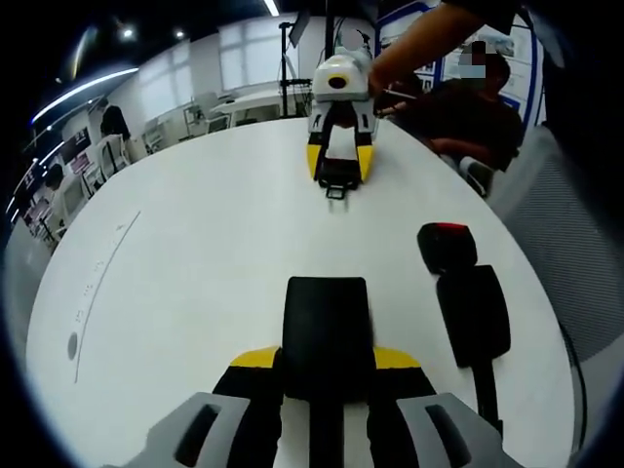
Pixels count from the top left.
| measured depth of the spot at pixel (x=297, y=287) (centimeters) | 11.7 |
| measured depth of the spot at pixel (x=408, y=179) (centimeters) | 27.1 |
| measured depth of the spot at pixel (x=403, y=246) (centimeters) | 18.5 |
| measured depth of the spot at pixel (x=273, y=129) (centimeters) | 46.5 |
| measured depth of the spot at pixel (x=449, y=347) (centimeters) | 11.9 |
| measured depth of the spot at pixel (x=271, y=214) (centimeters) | 22.0 |
